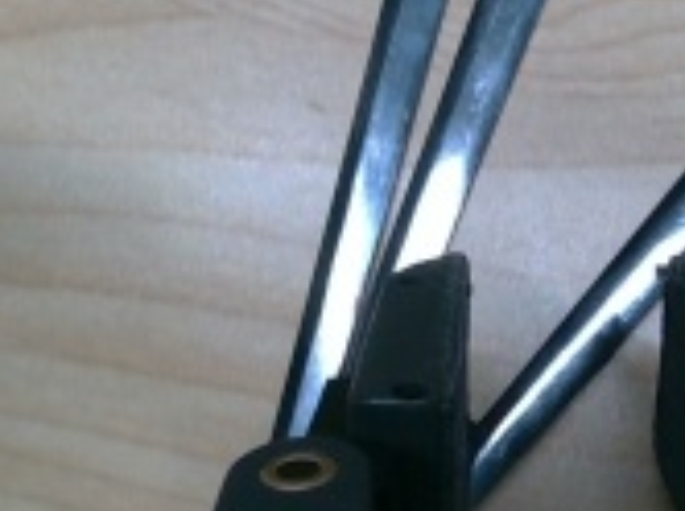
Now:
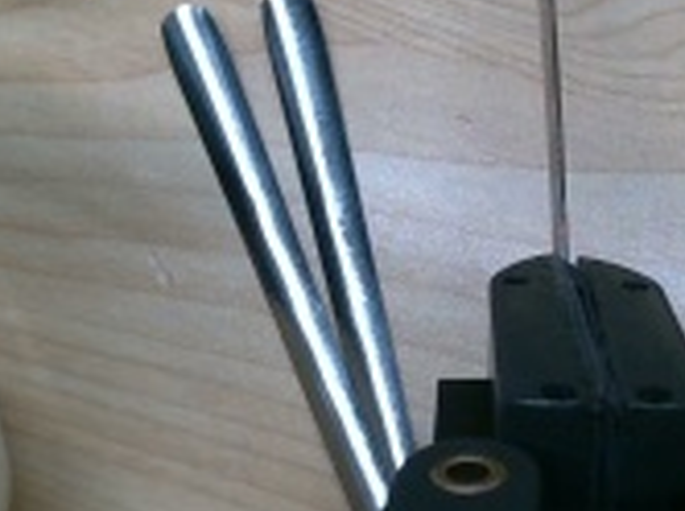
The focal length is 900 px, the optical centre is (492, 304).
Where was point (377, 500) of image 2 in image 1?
out of view
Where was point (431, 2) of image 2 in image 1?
out of view
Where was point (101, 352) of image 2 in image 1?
out of view
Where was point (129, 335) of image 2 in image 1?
out of view
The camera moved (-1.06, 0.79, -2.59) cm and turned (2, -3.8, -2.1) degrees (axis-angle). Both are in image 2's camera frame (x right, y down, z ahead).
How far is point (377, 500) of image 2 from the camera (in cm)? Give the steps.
Same point in image 1: out of view, so can't triangulate
Depth by eye ≈ 13.1 cm
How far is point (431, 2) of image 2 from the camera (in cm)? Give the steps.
Same point in image 1: out of view, so can't triangulate
Depth by eye ≈ 16.4 cm
